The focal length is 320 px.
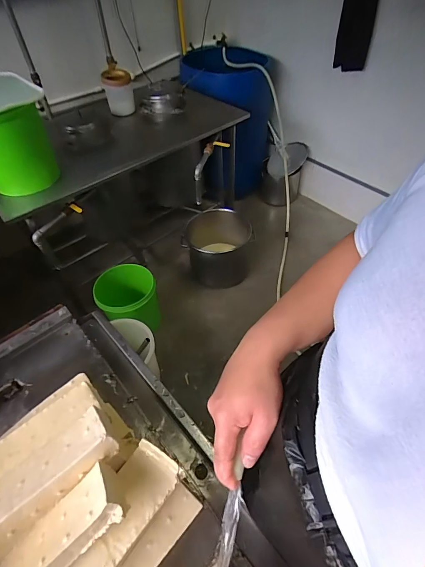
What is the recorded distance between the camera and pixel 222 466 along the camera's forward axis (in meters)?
0.37

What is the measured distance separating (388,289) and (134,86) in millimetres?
2116

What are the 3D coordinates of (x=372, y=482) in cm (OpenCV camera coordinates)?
(10.2, 12.7, 20.7)

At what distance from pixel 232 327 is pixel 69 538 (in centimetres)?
134.1

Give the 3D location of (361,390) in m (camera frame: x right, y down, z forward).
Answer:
(0.114, 0.082, 0.250)

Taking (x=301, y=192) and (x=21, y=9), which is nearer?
(x=21, y=9)

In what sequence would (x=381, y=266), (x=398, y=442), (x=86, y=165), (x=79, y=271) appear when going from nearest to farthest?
(x=398, y=442) → (x=381, y=266) → (x=86, y=165) → (x=79, y=271)

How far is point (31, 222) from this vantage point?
4.338 feet

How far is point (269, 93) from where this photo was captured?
2160 mm

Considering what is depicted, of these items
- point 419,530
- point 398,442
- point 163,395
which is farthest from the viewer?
point 163,395

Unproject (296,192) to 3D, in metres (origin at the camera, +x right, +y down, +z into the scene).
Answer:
(0.596, -0.647, 2.319)

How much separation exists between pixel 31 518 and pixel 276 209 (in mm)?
2137

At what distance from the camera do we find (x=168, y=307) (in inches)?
68.62

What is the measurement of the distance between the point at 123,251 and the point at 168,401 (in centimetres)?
150.8

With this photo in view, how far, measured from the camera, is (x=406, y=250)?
250mm

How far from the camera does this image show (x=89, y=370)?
71.2cm

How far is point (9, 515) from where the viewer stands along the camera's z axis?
0.44m

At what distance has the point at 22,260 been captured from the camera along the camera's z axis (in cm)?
170.5

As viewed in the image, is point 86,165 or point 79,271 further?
point 79,271

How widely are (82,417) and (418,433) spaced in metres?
0.51

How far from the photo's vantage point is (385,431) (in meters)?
0.21

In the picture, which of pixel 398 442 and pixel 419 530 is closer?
pixel 419 530

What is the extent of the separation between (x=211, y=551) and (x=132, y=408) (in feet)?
0.89
